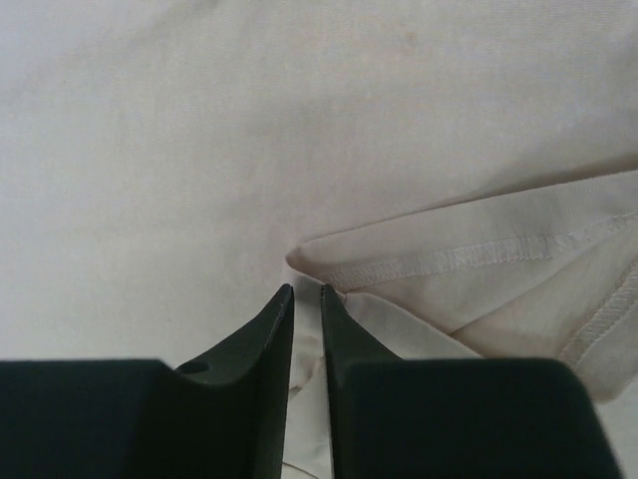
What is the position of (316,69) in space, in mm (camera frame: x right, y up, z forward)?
(-2, 66, 149)

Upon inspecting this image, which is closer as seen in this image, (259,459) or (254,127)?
(259,459)

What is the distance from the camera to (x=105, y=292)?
192 mm

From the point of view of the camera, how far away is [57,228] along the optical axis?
190mm

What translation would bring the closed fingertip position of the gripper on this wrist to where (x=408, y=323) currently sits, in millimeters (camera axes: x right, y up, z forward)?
(42, -15, 14)

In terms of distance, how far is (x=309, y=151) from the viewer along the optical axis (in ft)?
0.51

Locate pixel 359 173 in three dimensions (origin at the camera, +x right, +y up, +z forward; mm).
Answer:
(15, 27, 154)

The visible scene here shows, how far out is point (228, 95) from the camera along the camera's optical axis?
15.8cm

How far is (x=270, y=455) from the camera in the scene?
86 mm

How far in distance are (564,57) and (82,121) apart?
0.642 ft

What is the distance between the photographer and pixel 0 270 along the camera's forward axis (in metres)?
0.20

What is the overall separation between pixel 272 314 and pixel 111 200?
0.376 ft

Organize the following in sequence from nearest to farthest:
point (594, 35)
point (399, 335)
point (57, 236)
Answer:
point (594, 35)
point (399, 335)
point (57, 236)

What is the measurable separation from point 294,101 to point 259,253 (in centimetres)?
6.5

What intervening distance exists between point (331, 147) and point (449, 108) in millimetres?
46

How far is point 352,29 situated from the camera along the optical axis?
144 millimetres

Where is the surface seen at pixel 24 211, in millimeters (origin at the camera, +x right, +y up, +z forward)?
(-147, 15, 192)

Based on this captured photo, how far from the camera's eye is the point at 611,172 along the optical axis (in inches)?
5.36

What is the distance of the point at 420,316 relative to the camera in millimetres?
162

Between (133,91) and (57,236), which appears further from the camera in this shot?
(57,236)

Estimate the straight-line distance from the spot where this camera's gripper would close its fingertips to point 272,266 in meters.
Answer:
0.03

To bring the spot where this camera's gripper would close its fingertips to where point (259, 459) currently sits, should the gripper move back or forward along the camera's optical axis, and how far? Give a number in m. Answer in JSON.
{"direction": "back", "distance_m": 0.076}

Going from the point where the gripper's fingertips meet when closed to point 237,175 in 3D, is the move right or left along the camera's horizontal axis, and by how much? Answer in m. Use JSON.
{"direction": "left", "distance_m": 0.029}

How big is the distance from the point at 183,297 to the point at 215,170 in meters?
0.06

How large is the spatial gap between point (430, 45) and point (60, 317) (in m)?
0.21

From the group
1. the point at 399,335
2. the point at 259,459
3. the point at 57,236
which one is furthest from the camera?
the point at 57,236

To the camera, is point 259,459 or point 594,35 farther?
point 594,35
